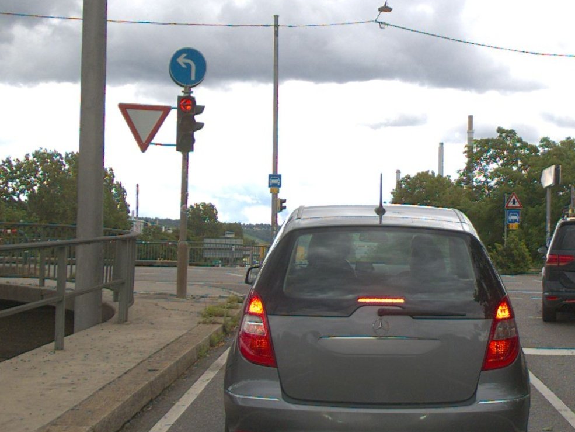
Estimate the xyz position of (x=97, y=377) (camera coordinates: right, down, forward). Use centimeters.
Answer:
(-153, 124, 786)

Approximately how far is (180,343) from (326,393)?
525cm

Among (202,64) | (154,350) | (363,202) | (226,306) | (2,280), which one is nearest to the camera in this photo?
(363,202)

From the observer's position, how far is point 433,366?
497cm

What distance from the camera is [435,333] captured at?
16.3 ft

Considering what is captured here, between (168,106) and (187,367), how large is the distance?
7424 millimetres

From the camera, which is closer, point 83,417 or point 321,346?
point 321,346

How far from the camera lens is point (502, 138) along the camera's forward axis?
74.6 meters

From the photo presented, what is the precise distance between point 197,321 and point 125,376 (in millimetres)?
4193

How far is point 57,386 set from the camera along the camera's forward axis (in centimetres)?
745

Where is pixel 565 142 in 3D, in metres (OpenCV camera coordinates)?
(17.95, -4.49, 59.46)

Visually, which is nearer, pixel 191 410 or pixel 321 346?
pixel 321 346

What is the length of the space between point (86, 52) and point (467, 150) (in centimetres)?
6605

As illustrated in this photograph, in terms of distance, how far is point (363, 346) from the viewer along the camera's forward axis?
4.84 meters

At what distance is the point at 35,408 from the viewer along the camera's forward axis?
663 cm

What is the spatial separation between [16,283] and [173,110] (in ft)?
14.0

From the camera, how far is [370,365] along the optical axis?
5.11 metres

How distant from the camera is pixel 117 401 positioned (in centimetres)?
687

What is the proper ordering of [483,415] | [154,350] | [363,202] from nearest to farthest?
1. [483,415]
2. [363,202]
3. [154,350]

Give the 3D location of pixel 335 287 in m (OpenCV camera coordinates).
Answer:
(0.26, 0.37, 5.09)

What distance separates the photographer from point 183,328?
37.3 ft

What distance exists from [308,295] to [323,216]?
493 millimetres

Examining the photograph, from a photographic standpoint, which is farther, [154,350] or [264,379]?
[154,350]
